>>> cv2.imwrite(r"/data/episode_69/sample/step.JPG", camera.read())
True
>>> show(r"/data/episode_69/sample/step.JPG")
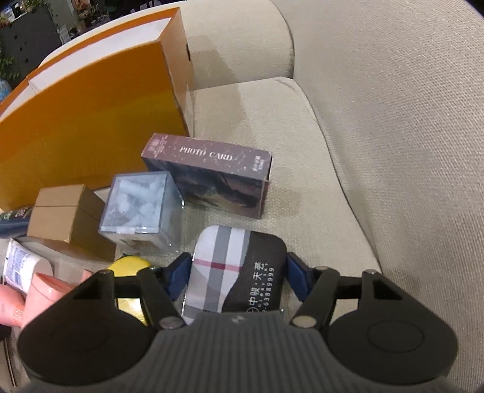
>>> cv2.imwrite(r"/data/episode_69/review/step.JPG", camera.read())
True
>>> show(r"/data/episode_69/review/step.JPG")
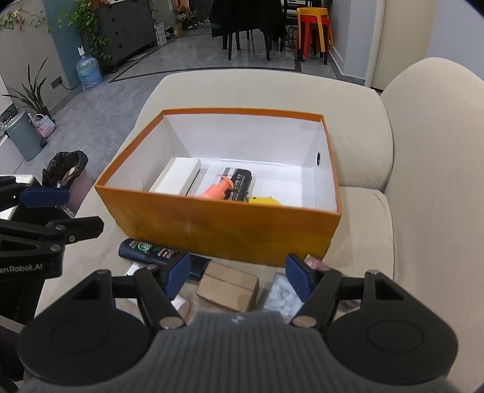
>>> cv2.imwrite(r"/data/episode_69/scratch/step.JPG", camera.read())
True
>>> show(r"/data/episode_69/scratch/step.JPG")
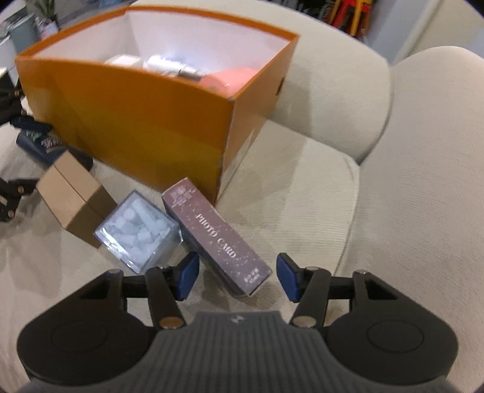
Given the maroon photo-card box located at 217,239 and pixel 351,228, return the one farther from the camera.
Pixel 351,228

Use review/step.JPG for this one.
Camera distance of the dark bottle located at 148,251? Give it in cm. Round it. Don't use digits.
Twenty-seven centimetres

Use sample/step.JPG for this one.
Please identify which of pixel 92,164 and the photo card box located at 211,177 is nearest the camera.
The photo card box located at 211,177

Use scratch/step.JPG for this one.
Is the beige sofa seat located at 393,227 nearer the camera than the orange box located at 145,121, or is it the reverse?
The orange box

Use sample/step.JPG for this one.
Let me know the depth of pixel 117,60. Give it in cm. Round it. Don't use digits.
Ten centimetres

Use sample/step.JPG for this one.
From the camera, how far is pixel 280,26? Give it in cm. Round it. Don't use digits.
Thirty centimetres

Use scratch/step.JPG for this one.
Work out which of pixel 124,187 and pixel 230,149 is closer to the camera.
Pixel 230,149

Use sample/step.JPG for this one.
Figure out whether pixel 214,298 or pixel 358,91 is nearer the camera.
Pixel 214,298

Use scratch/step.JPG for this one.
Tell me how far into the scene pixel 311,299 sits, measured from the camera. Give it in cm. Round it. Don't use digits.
Seven centimetres

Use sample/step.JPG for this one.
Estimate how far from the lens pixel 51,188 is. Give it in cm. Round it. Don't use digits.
Twelve centimetres

